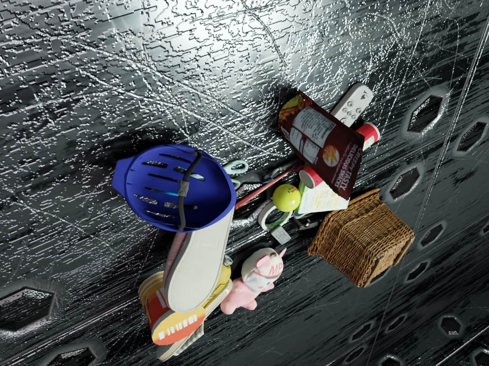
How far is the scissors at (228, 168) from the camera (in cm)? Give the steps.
Edge pixels: (195, 178), (246, 162)
Actual size across the view ≈ 10.9 cm
Size in pixels = √((246 - 195)² + (178 - 162)²) = 53 px
Focal length ≈ 470 px
Distance from the camera = focal length × actual size / size in pixels = 470 × 10.9 / 53 = 96.7 cm
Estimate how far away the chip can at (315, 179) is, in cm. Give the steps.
Edge pixels: (301, 183), (377, 128)
Actual size across the view ≈ 21.6 cm
Size in pixels = √((377 - 301)² + (183 - 128)²) = 94 px
Distance from the camera = focal length × actual size / size in pixels = 470 × 21.6 / 94 = 108.0 cm
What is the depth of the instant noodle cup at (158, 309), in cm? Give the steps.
Edge pixels: (139, 285), (193, 332)
Actual size across the view ≈ 15.9 cm
Size in pixels = √((193 - 139)² + (332 - 285)²) = 72 px
Distance from the camera = focal length × actual size / size in pixels = 470 × 15.9 / 72 = 103.8 cm
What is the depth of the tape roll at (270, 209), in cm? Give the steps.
Edge pixels: (260, 211), (284, 224)
Actual size across the view ≈ 6.8 cm
Size in pixels = √((284 - 260)² + (224 - 211)²) = 27 px
Distance from the camera = focal length × actual size / size in pixels = 470 × 6.8 / 27 = 118.4 cm
